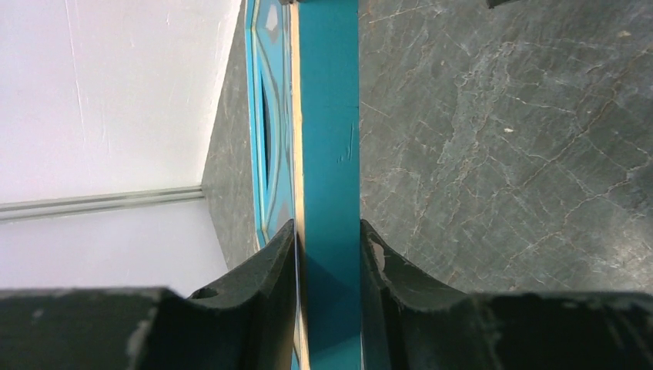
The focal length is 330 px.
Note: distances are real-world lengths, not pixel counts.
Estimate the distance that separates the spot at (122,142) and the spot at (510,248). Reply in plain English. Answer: Straight-line distance, the spot at (122,142) to the spot at (510,248): 75.1 cm.
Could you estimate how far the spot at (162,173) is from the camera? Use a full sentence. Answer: The camera is separated from the spot at (162,173) by 82.2 cm.
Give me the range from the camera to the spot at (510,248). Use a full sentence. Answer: Measured from the camera, the spot at (510,248) is 22.7 cm away.
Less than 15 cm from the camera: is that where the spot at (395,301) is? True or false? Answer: True.
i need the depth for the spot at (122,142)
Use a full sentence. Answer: The z-distance from the camera to the spot at (122,142) is 70.0 cm.
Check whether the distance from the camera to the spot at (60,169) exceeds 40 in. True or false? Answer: False.
